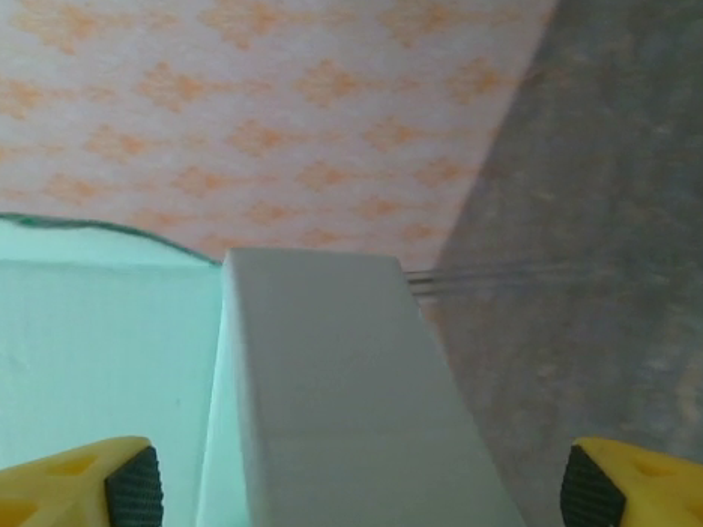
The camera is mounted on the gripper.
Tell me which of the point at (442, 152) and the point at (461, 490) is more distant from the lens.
point at (442, 152)
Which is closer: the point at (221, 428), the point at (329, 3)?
point at (221, 428)
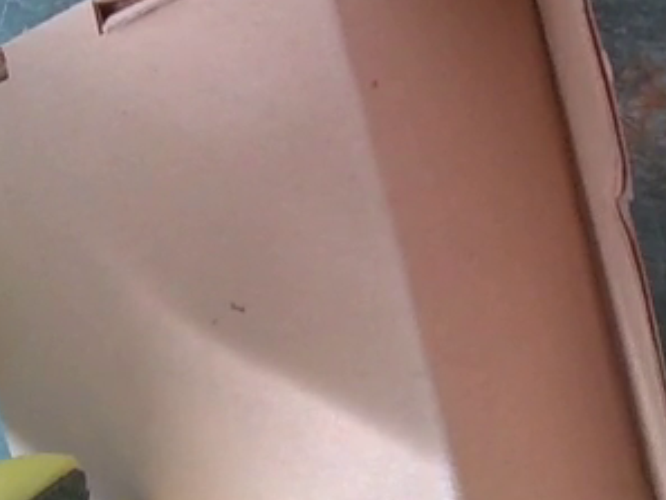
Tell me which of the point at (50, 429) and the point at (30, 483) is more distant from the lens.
point at (50, 429)
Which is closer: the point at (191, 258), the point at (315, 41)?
point at (315, 41)
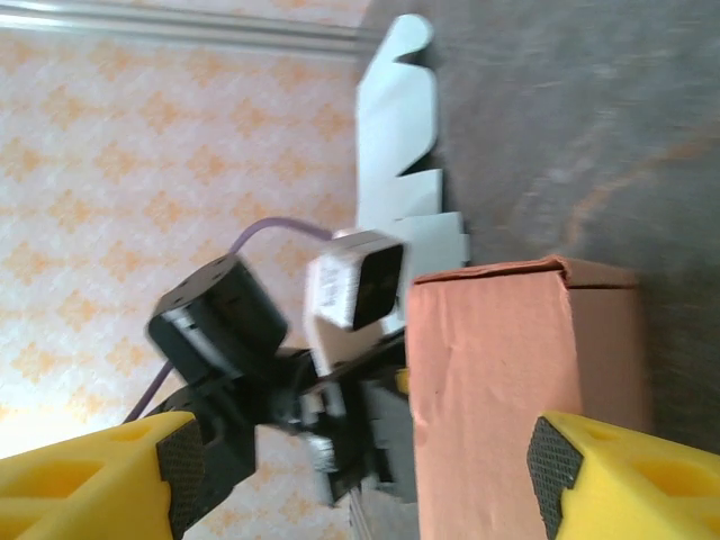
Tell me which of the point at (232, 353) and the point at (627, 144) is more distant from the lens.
point at (232, 353)
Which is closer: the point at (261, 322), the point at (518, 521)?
point at (518, 521)
